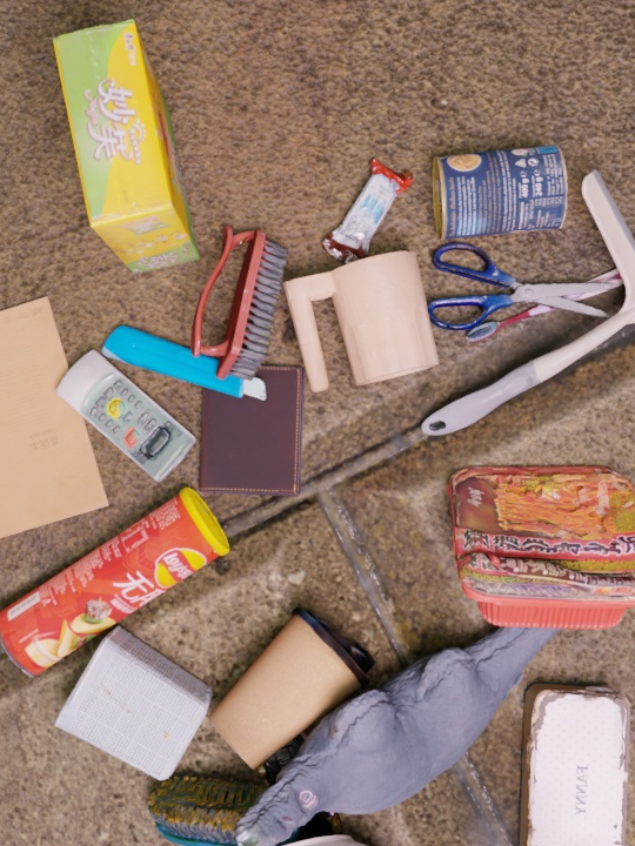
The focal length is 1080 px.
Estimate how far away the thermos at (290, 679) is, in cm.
94.7
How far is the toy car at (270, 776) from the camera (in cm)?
98.0
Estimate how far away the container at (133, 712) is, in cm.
97.0
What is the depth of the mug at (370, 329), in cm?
96.8
